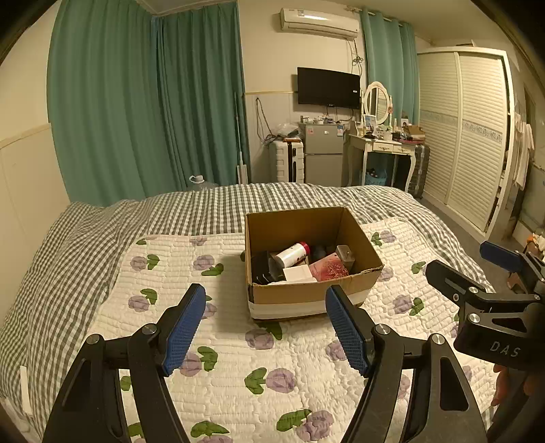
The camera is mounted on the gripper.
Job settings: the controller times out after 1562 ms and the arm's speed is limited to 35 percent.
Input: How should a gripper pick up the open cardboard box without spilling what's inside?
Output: Grip it firmly by its sides, keep it level and lift it slowly.
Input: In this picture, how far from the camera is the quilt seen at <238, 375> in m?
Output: 0.252 metres
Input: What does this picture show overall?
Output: It shows a bedroom seen from between black gripper arms, with an open box of items on a bed with a floral cover, green curtains and a vanity table behind.
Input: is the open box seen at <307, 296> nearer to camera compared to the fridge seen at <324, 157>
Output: yes
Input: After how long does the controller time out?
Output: 1562 ms
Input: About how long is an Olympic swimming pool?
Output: 50 metres
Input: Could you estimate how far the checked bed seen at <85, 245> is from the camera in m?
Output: 0.428 metres
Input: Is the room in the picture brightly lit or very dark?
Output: Brightly lit
